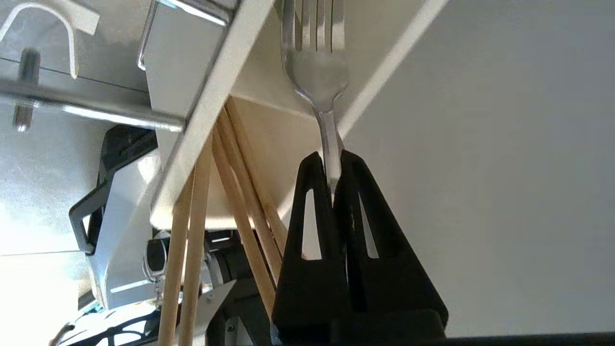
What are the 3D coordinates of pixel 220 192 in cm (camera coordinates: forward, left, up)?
(18.8, 5.1, -1.0)

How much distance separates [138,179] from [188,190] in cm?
48.1

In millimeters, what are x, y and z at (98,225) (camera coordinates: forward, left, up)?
(633, 419, -99)

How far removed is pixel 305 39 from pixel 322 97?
31 millimetres

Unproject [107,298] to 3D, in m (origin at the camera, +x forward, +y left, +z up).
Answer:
(0.772, 0.488, -0.300)

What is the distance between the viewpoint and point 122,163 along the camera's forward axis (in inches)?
21.91

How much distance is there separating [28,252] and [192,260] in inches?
42.67

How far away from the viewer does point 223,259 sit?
1.825 feet

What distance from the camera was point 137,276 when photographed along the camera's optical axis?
786mm

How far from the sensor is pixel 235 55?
0.388ft

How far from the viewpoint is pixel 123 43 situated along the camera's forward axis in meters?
0.610

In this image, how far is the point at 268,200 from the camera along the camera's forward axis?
189 millimetres

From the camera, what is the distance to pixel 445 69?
0.572 ft

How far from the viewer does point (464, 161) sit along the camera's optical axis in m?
0.167

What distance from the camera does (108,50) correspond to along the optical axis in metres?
0.609

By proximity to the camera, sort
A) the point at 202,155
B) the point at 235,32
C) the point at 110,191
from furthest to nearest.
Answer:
the point at 110,191 → the point at 202,155 → the point at 235,32

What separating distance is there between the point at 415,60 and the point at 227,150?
0.404 feet

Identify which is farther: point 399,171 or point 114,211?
point 114,211

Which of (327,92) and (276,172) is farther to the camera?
(276,172)

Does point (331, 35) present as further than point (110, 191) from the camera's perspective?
No

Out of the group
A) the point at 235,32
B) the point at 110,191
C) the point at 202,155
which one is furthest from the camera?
the point at 110,191

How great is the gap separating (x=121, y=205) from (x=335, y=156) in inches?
23.98

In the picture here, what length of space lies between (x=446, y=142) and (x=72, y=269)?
1.240 metres
